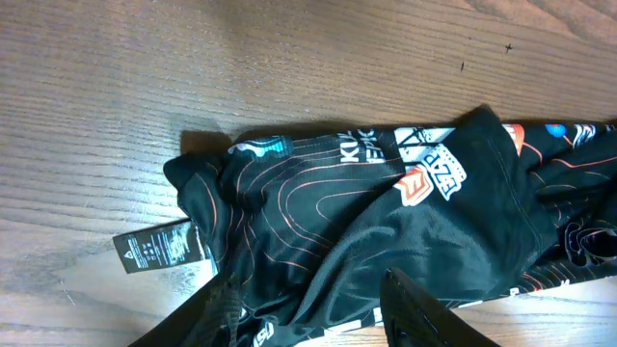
Give me the depth of the jersey at (386, 201). [inches]

Around 8.2 in.

Report the depth value at point (80, 138). [inches]

Around 7.3 in.

How far off is point (68, 109) from whoever took this picture in inches?

Around 7.0 in.

Find the depth of point (464, 226). [inches]

Around 8.6 in.

Camera-to-point (441, 183) range in inches?

Around 8.7 in.

point (64, 14) or point (459, 124) nearer to camera

Point (64, 14).

What's the camera's distance to point (311, 143) in inches?

Around 8.0 in.

